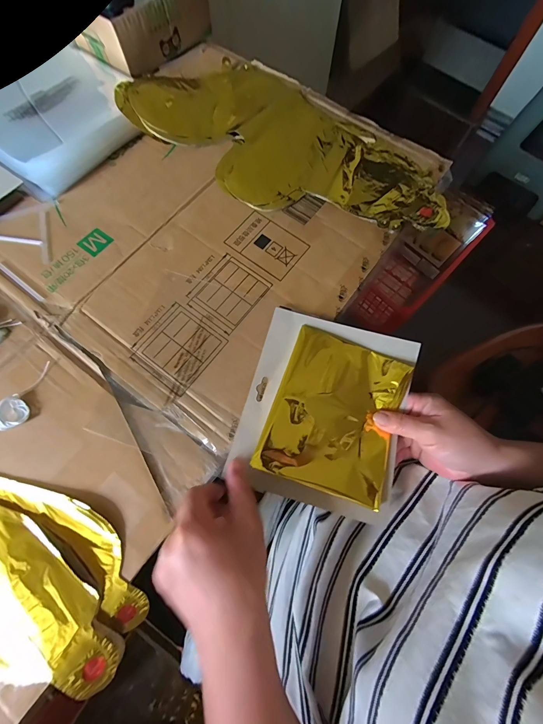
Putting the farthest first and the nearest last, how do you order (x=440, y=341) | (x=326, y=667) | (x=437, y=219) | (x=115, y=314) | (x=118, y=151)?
(x=440, y=341) → (x=118, y=151) → (x=437, y=219) → (x=115, y=314) → (x=326, y=667)

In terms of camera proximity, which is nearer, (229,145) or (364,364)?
(364,364)

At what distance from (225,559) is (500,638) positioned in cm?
17.4

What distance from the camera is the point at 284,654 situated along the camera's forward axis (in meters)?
0.33

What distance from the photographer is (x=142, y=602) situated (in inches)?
10.64

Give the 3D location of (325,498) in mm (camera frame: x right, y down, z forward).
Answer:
(52, 132, 292)

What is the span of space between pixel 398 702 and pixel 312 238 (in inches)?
16.36

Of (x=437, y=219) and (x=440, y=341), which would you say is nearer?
(x=437, y=219)

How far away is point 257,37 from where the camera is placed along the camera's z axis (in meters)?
1.09

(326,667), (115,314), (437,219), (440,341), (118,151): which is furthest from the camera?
(440,341)

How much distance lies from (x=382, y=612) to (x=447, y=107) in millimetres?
2588

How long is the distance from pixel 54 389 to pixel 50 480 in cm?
9.2

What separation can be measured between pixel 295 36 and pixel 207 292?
127.2 centimetres

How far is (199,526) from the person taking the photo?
228mm

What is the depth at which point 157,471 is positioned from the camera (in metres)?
0.30

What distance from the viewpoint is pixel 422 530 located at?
293mm

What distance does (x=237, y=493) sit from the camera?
10.05 inches

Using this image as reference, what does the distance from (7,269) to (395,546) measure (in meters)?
0.53

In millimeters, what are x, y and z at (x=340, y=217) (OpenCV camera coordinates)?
(91, -191, 398)

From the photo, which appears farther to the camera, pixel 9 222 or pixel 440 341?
pixel 440 341

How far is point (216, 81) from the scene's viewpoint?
460 millimetres

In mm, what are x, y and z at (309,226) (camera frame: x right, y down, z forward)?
(50, -179, 397)

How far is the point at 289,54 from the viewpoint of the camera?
3.607 ft
